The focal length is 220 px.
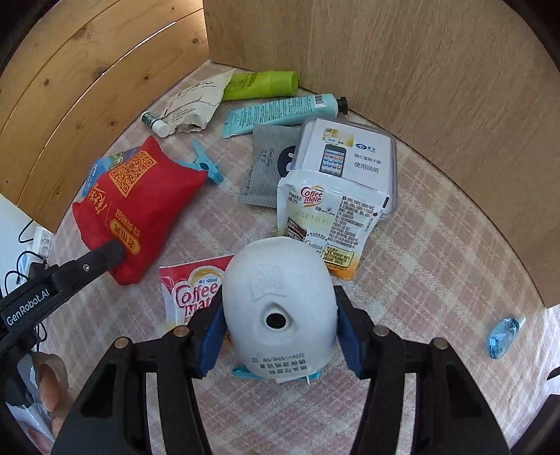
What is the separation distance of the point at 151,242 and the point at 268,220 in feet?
0.26

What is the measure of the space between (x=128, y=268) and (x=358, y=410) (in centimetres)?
18.1

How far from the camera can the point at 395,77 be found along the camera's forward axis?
12.2 centimetres

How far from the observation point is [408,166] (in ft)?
0.45

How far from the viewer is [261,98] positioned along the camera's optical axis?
0.18 metres

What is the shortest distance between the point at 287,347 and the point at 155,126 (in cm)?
22.1

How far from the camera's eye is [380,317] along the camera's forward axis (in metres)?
0.11

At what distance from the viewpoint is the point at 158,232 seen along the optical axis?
4.98 inches

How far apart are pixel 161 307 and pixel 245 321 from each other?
0.09 m

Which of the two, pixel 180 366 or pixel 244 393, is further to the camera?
pixel 244 393

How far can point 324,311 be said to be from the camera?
0.287 ft

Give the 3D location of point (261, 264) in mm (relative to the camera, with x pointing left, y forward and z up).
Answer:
(8, 88, -13)

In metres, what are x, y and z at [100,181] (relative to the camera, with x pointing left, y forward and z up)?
(0.132, 0.113, 0.038)

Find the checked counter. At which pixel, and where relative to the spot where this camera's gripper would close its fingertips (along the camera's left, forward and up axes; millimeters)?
(437,245), offset (-105, -11, 28)

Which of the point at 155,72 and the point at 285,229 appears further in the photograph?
the point at 155,72

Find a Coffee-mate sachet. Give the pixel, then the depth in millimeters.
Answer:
(189, 293), 129 millimeters

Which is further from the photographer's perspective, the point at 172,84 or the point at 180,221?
the point at 172,84

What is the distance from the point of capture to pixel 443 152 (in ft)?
0.44

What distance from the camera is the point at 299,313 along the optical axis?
83 mm
